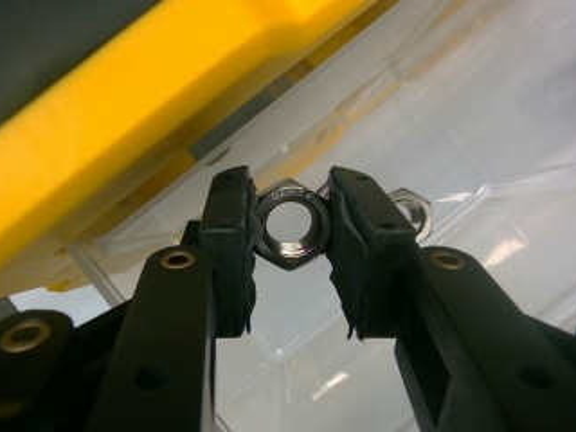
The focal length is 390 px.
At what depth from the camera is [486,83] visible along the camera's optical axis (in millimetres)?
390

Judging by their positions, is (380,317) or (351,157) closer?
(380,317)

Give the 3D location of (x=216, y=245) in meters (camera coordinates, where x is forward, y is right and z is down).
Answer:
(0.083, -0.015, 0.006)

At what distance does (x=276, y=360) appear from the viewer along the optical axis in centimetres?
36.2

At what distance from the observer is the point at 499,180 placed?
38.7cm

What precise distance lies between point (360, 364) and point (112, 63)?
0.36 metres

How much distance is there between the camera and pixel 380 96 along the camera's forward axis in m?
0.38

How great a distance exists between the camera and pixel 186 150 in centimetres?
7.4

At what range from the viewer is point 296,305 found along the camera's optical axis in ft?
1.20

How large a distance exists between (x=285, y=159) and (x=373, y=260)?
26.5cm

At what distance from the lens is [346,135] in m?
0.38

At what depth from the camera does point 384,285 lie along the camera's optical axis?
0.275 feet

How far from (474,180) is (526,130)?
72 millimetres

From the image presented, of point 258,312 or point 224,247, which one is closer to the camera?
point 224,247

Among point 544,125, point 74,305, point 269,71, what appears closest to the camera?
point 269,71

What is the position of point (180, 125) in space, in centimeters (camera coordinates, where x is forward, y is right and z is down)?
(6.4, -1.8, -1.5)
